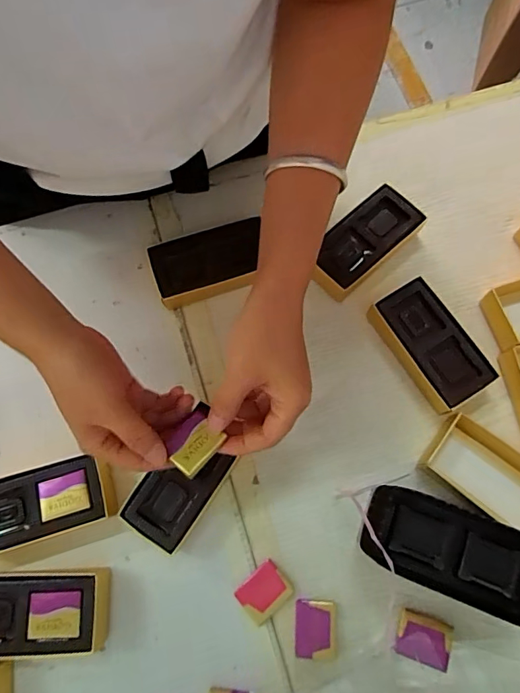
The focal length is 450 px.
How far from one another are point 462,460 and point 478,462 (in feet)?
0.04

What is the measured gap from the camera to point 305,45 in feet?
0.94

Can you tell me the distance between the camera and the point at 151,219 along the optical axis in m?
0.47

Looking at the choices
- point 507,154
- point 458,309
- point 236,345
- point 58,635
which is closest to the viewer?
point 236,345

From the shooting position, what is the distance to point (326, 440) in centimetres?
40.3

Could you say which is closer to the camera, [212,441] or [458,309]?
[212,441]

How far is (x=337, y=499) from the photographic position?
38.8cm

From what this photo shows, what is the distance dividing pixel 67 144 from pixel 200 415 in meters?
0.20

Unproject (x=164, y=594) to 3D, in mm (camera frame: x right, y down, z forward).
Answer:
(-79, 204, 370)

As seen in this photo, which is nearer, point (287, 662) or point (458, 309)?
point (287, 662)

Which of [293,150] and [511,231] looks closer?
[293,150]

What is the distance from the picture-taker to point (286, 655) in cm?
35.6

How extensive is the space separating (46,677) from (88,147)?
40.0cm

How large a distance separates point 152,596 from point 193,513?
0.08 metres

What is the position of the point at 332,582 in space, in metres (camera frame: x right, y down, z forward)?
(0.060, 0.193, 0.369)

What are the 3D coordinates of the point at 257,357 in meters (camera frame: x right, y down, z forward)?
(-0.002, 0.007, 0.295)

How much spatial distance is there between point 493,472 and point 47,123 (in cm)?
42.6

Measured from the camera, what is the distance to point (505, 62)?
114.9 cm

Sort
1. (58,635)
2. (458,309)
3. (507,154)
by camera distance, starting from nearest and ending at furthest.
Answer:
(58,635) → (458,309) → (507,154)

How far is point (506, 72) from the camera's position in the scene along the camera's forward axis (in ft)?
3.70

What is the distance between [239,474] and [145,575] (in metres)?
0.11

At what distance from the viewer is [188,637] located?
36.1cm

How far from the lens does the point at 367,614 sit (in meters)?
0.36
